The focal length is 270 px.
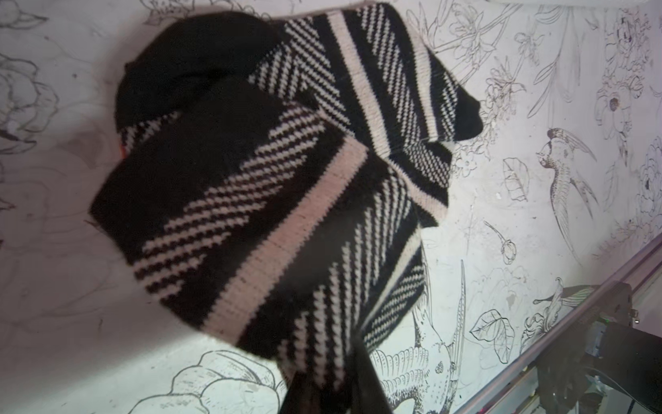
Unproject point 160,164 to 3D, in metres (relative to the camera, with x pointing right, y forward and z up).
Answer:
(-0.052, 0.083, 0.012)

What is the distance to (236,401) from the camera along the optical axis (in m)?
0.140

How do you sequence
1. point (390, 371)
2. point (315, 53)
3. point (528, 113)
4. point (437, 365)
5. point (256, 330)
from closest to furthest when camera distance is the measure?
point (256, 330) < point (315, 53) < point (390, 371) < point (437, 365) < point (528, 113)

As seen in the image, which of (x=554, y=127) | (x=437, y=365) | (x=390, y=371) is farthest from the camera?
(x=554, y=127)

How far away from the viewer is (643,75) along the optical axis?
34.3cm

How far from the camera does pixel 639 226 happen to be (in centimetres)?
37.0

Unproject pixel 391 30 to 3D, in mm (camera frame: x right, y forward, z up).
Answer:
(33, 145, 92)

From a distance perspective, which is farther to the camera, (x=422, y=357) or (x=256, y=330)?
(x=422, y=357)

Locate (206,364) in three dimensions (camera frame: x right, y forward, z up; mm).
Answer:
(-58, 132, -69)

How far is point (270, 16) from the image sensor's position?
0.131m

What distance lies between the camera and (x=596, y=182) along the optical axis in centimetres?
30.4

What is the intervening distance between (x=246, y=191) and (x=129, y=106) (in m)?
0.056

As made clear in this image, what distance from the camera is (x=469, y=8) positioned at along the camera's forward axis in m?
0.193

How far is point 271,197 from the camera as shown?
3.31 inches

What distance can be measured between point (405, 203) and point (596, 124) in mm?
347

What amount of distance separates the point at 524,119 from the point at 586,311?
23.0cm

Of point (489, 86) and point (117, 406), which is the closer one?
point (117, 406)

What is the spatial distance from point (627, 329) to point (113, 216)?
0.433 metres

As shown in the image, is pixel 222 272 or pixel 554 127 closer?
pixel 222 272

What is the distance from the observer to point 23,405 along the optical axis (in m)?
0.105

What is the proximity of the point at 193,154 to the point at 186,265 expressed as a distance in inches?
1.29

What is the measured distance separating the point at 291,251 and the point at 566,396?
1.207ft

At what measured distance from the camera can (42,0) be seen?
9.8 cm
